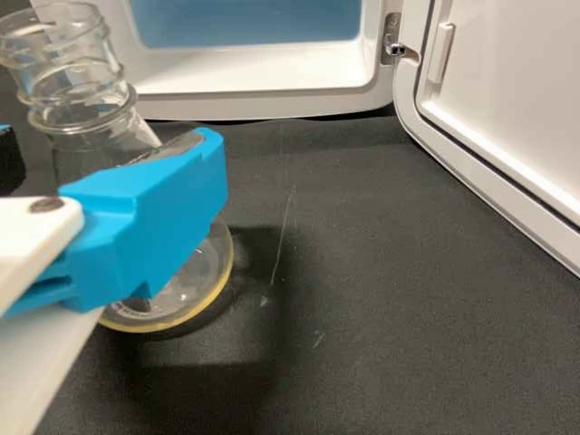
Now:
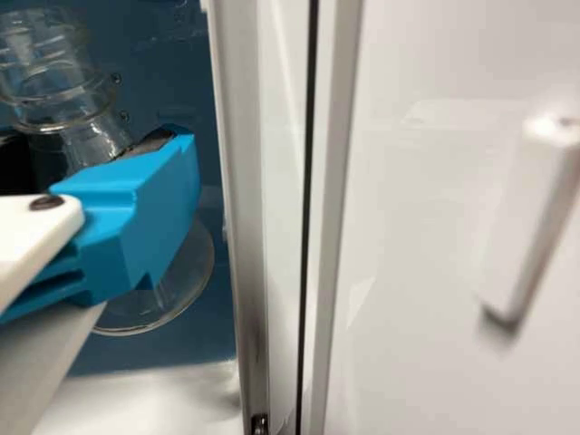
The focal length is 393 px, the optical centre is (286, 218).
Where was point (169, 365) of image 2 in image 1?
[304, 42]
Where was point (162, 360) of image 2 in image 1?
[297, 39]
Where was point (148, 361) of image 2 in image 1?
[286, 40]
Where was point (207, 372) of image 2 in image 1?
[337, 44]
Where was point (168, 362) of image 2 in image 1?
[302, 40]
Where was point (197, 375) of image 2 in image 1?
[328, 46]
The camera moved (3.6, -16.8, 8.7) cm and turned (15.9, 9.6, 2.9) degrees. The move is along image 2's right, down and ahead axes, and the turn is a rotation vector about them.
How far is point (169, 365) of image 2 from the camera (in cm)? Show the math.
Match in image 1: (304, 42)
Lens distortion: small
Corrected for the turn = (304, 42) rotated by (-15.9, -9.6, -2.9) degrees = (233, 162)
Shift in y = 162 − 365 = -203 px
Pixels from centre = 162 − 218 = -56 px
Depth = (focal length × move down − pixels from centre × move ahead) ÷ shift = (393 × (-16.8) − (-56) × 8.7) ÷ (-203) = (-6602.4 − (-487.2)) ÷ (-203) = -6115.2 ÷ (-203) = 30.1 cm
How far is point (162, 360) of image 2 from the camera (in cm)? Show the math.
Match in image 1: (297, 39)
Lens distortion: small
Corrected for the turn = (297, 39) rotated by (-15.9, -9.6, -2.9) degrees = (226, 159)
Shift in y = 159 − 360 = -201 px
Pixels from centre = 159 − 218 = -59 px
Depth = (focal length × move down − pixels from centre × move ahead) ÷ shift = (393 × (-16.8) − (-59) × 8.7) ÷ (-201) = (-6602.4 − (-513.3)) ÷ (-201) = -6089.1 ÷ (-201) = 30.3 cm
